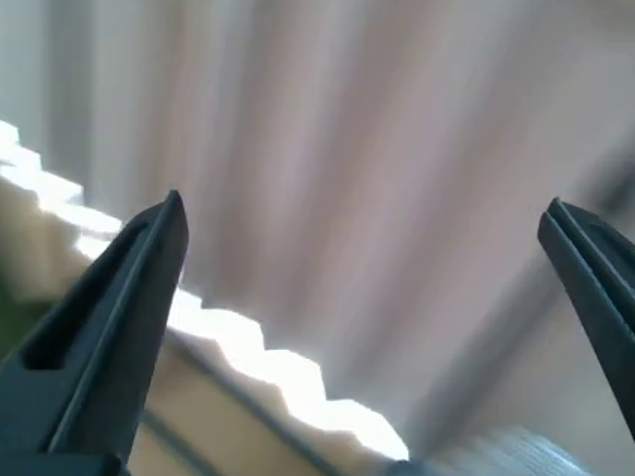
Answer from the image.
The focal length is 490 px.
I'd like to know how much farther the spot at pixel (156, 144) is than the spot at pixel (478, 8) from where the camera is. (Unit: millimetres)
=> 349mm.
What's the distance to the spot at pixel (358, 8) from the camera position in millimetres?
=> 608mm.
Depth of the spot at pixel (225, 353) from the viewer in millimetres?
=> 1018mm.
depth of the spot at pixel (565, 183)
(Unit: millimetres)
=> 625mm.
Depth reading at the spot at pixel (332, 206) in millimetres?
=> 811mm.
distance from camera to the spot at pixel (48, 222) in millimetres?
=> 1189mm.
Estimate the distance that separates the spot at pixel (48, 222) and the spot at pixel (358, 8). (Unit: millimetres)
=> 947mm.
